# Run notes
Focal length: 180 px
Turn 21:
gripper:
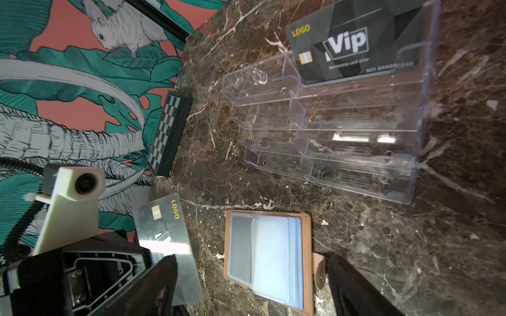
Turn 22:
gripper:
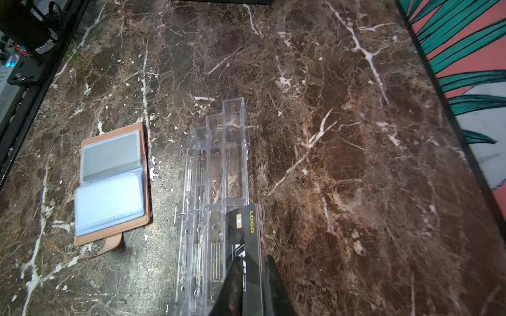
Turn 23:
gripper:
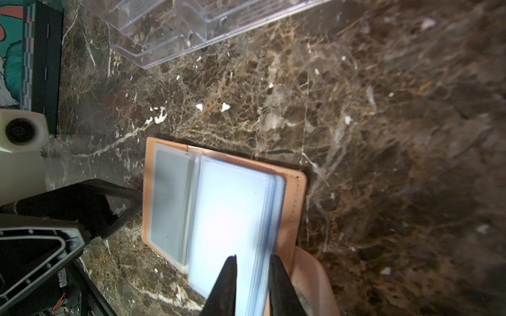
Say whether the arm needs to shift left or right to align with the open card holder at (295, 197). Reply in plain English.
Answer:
That's right.
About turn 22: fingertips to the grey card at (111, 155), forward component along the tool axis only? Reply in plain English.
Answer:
Looks like 18.9 centimetres.
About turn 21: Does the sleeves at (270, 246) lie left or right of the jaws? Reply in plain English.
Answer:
Easy: right.
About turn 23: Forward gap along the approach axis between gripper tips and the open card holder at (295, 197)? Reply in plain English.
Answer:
About 2.0 centimetres.
